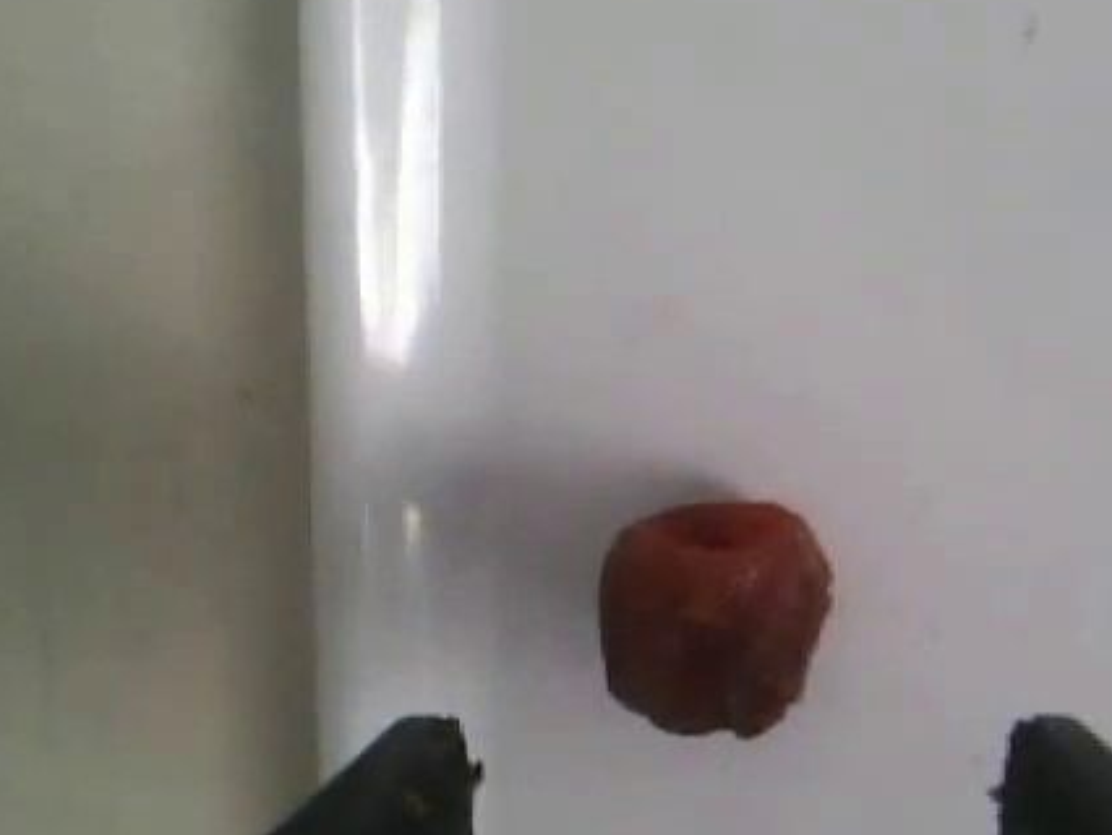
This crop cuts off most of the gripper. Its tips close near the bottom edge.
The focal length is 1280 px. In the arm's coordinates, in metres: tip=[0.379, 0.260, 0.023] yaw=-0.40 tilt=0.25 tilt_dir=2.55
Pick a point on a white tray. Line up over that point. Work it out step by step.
White tray: at (1087, 236)
Where the gripper would land: (780, 733)
Gap right in the picture ≈ 0.027 m
Gap up in the picture ≈ 0.050 m
Picture right, in the arm's axes = (cos(yaw), sin(yaw)) = (cos(-0.40), sin(-0.40)) = (0.921, -0.389)
Picture up, in the arm's axes = (-sin(yaw), cos(yaw)) = (0.389, 0.921)
Move = gap right * picture right + gap up * picture up = 0.027 * (0.921, -0.389) + 0.050 * (0.389, 0.921) = (0.044, 0.036) m
New position = tip + move = (0.379, 0.260) + (0.044, 0.036) = (0.423, 0.296) m
Length of the move = sqrt(0.044^2 + 0.036^2) = 0.057 m
Lined up before moving (within 0.02 m)? 0.057 >= 0.02, so no
